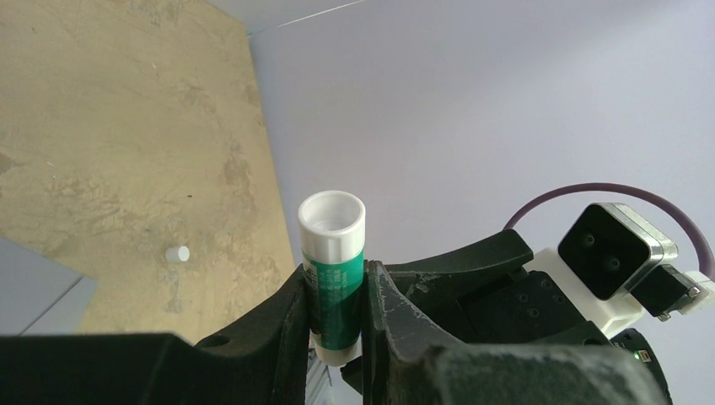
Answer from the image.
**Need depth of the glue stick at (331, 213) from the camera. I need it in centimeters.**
10.5 cm

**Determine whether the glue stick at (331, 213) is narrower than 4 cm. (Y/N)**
Y

